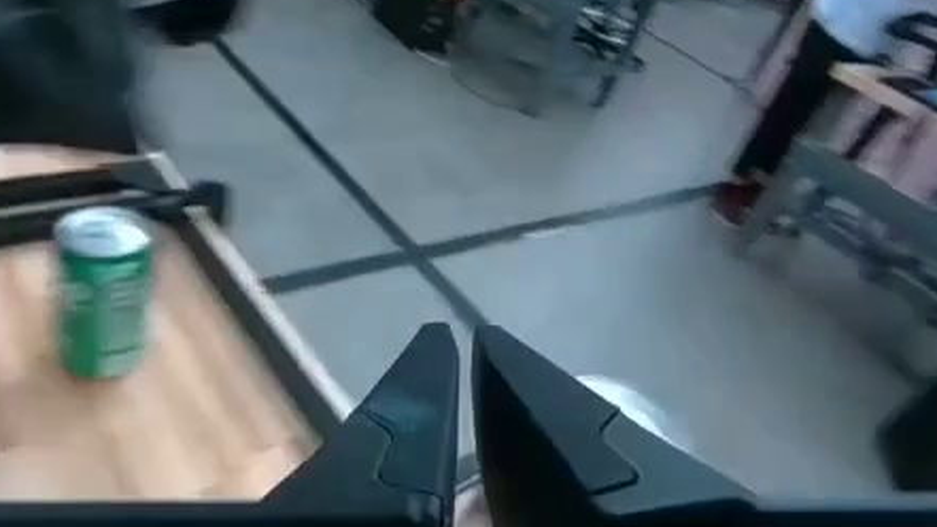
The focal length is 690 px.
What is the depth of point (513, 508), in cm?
8.2
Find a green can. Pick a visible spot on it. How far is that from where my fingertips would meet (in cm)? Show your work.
Where the fingertips would meet: at (480, 359), depth ≈ 10.9 cm
Green can: at (103, 239), depth ≈ 45.2 cm
Ahead = object depth - fingertip depth = 45.2 - 10.9 = 34.3 cm
Right of the fingertips ≈ -21.4 cm
Down from the fingertips ≈ -2.0 cm
Total distance = √(ahead² + right² + down²) = √(34.3² + (-21.4)² + (-2.0)²) = 40.5 cm
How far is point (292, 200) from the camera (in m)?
2.18
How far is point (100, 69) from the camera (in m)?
0.20
